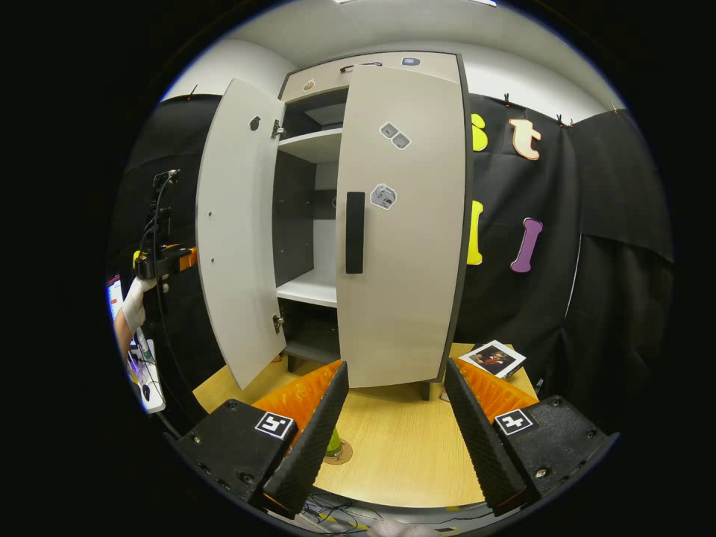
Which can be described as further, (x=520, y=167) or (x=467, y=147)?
(x=520, y=167)

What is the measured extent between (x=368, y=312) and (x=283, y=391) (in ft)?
1.261

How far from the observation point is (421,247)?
1.410ft

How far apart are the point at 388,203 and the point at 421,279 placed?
0.604 feet

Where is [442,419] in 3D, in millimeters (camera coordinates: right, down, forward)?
(217, 469, 447)

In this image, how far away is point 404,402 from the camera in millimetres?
542

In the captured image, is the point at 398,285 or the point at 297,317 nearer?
the point at 398,285

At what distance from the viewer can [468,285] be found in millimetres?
984

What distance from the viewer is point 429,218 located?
1.354ft

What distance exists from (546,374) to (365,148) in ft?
5.063

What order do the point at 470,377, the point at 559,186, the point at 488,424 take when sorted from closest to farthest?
the point at 488,424 < the point at 470,377 < the point at 559,186

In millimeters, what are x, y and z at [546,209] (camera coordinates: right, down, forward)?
(892, -365, 758)

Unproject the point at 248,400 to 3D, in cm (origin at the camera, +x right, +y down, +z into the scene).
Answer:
(-37.3, 45.5, 51.9)

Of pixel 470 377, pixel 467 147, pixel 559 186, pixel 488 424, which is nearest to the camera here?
pixel 488 424

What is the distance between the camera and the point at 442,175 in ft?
1.265

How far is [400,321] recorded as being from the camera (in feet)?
1.562

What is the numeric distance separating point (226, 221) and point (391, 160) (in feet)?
1.218

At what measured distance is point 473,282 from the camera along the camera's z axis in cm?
97.3

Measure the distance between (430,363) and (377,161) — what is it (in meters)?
0.539

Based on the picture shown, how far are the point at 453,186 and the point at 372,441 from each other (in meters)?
0.694

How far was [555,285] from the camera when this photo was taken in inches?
31.47

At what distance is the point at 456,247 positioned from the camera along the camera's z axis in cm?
42.2

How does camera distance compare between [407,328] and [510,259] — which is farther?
[510,259]
